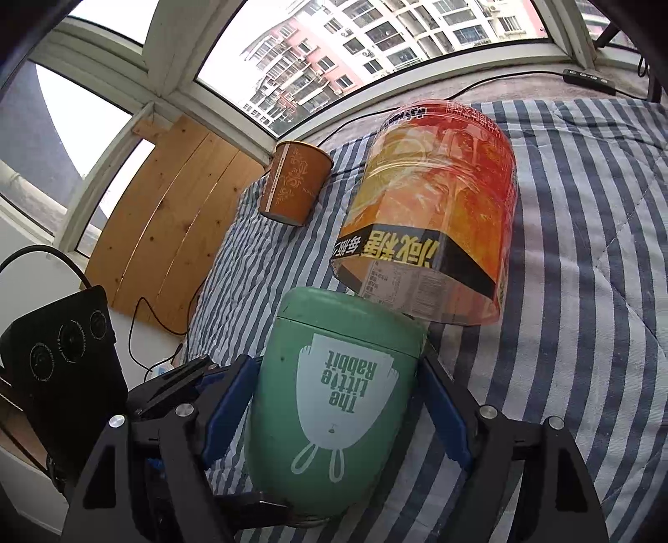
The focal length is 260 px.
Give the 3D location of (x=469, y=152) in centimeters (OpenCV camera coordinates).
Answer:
(5.3, -5.4, 8.1)

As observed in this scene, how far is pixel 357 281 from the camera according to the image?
107 mm

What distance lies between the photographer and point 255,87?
403 millimetres

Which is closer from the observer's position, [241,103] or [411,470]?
[411,470]

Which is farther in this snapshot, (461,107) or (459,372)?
(459,372)

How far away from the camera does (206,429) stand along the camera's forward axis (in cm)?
6.6

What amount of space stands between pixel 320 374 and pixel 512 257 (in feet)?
0.380

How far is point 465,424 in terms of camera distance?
0.067 meters

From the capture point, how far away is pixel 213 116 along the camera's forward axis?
45.2cm

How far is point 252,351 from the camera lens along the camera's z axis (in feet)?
0.818

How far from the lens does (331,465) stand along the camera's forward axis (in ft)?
0.280

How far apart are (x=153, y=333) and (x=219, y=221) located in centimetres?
27.9

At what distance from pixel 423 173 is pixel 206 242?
518 mm

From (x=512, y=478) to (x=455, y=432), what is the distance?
0.178ft

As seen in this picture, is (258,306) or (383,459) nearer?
(383,459)

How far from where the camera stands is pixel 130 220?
38.3cm

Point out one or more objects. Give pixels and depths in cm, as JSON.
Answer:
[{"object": "green cup", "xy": [334, 401], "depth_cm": 8.9}]

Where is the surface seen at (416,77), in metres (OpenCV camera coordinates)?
(0.119, -0.314, 0.269)
